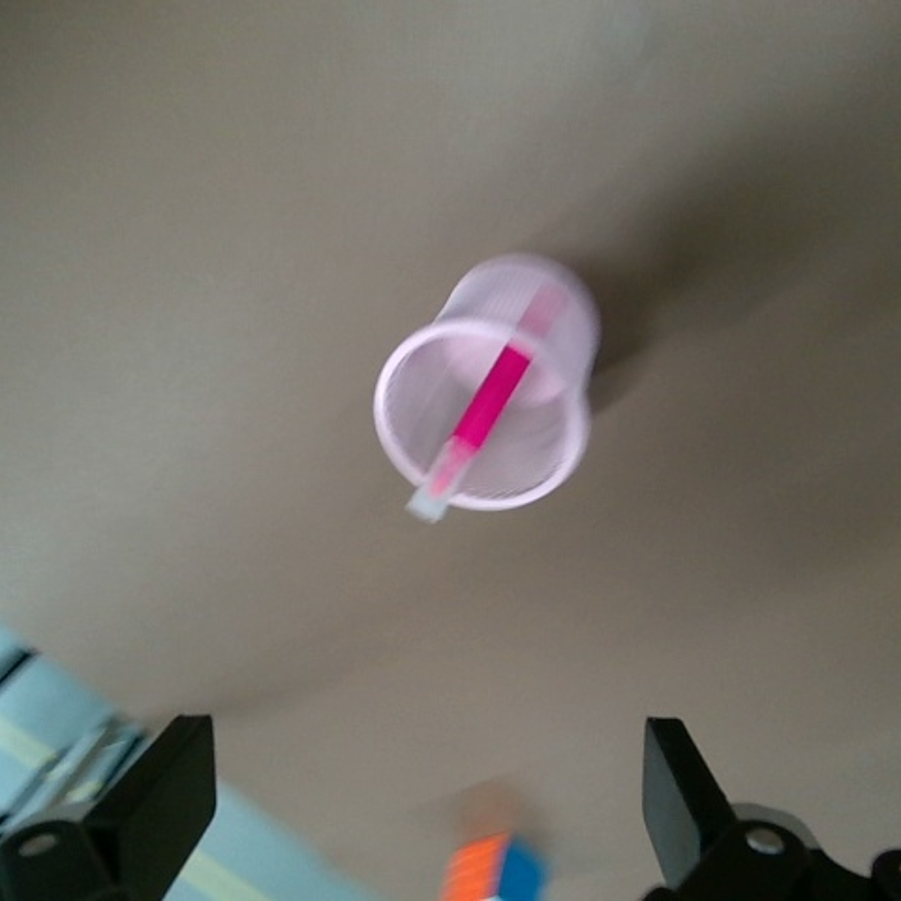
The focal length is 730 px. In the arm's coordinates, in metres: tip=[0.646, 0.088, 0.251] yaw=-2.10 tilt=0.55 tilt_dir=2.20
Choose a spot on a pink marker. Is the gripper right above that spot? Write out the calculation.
Pink marker: at (507, 370)
Where the gripper would land: (573, 309)
Offset right in the image ≈ -0.024 m
Offset up in the image ≈ -0.013 m
Image right, in the arm's axes = (cos(yaw), sin(yaw)) = (cos(-2.10), sin(-2.10)) = (-0.505, -0.863)
Image up, in the arm's axes = (-sin(yaw), cos(yaw)) = (0.863, -0.505)
Move = offset right × image right + offset up × image up = -0.024 × (-0.505, -0.863) + (-0.013) × (0.863, -0.505) = (0.001, 0.027) m
New position = tip + move = (0.646, 0.088) + (0.001, 0.027) = (0.647, 0.115) m
Length of the move = √(0.001² + 0.027²) = 0.027 m
Lined up (within 0.02 m)? 0.027 ≥ 0.02, so no
